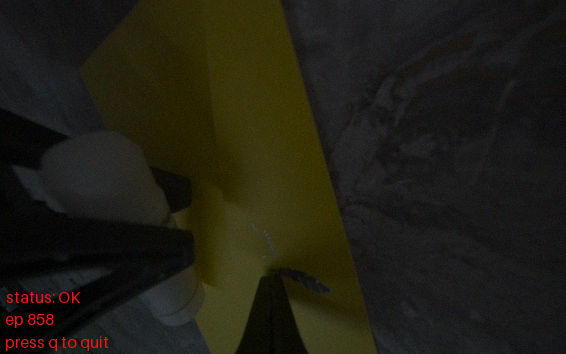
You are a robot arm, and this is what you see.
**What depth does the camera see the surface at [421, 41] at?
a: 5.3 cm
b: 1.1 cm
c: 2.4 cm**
a

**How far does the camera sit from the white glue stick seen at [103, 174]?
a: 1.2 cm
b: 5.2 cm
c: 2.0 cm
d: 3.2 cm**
b

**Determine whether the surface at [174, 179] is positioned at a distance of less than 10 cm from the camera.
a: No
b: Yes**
b

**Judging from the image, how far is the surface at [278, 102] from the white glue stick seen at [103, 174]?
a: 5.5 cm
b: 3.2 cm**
a

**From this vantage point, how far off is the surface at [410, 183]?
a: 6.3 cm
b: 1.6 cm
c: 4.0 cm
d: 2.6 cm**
a

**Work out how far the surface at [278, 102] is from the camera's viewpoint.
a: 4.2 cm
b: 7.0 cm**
b

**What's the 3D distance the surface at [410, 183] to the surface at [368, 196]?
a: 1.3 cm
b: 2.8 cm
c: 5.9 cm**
a

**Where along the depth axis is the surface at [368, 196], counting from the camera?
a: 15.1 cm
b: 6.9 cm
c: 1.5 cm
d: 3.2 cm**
b

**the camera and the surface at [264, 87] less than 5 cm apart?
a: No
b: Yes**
a

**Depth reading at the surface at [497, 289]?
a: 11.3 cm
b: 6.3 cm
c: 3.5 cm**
b

